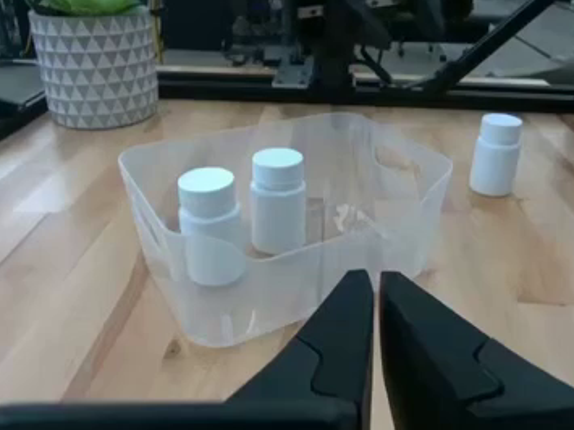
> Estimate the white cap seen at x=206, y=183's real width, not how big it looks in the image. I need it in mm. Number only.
33
